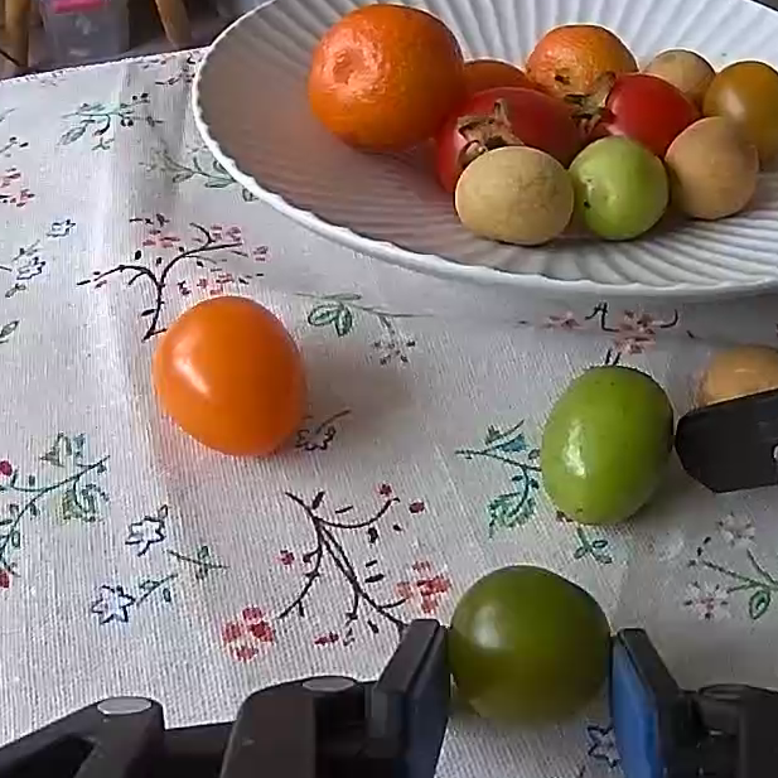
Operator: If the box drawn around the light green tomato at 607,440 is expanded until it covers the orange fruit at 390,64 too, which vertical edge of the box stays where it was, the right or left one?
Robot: Right.
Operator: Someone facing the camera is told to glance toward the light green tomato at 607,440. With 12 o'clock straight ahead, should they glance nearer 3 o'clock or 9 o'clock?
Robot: 9 o'clock.
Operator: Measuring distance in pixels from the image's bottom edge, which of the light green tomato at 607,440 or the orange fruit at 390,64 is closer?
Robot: The light green tomato.
